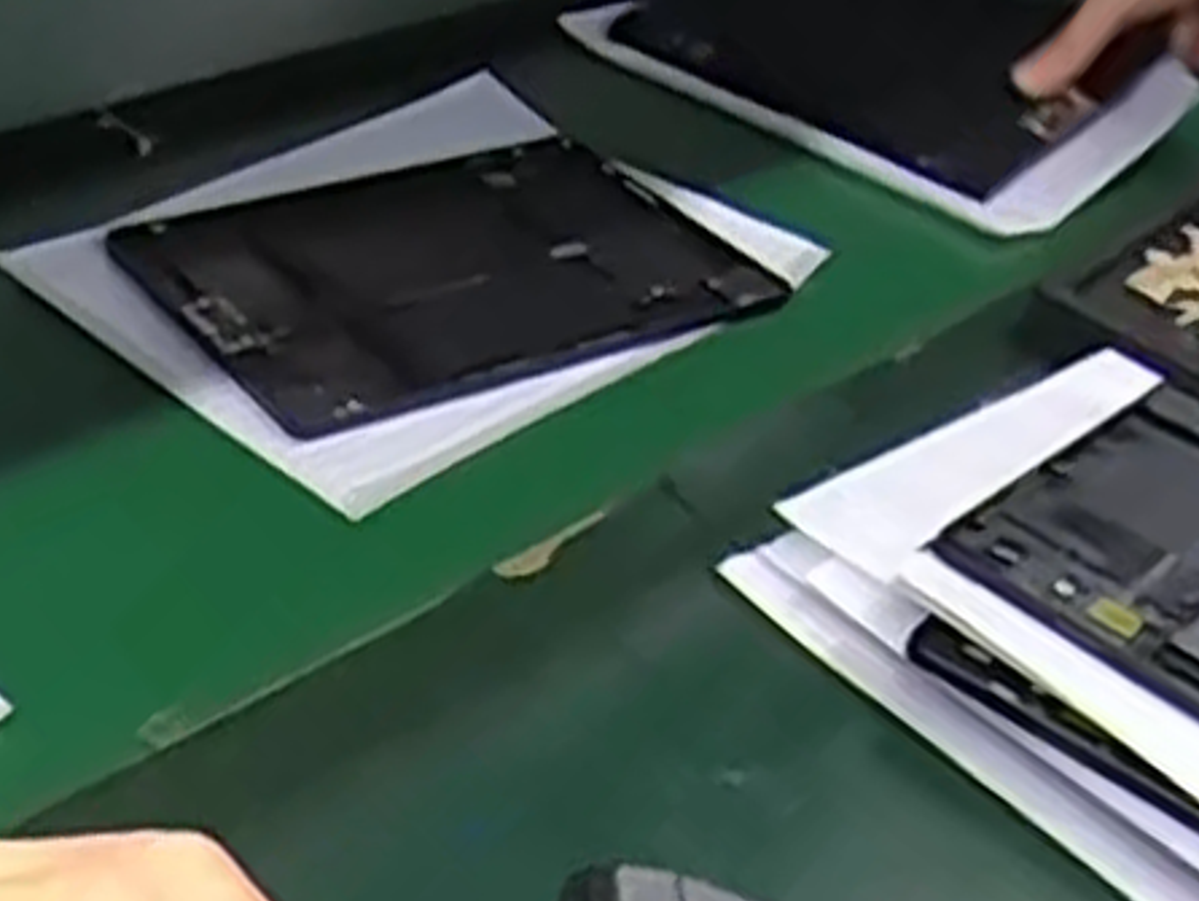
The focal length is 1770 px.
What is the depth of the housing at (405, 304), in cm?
72.2
